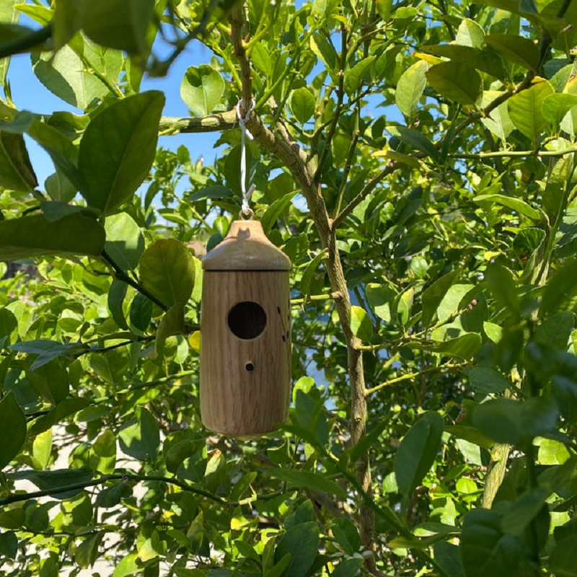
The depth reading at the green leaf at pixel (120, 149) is 460mm.
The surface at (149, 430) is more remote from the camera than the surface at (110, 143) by 306mm.
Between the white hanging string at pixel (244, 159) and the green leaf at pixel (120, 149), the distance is 200mm.
